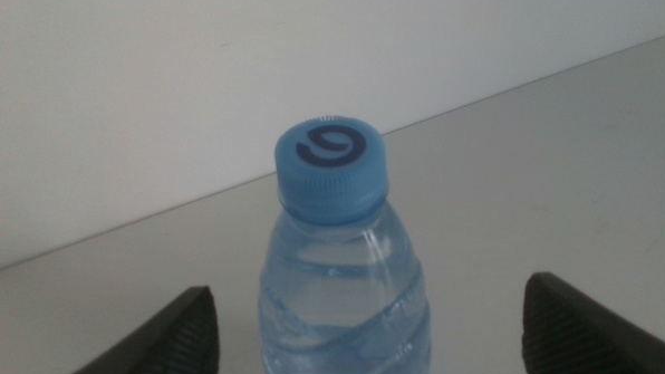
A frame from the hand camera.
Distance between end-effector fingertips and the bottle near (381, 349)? 16.9 cm.
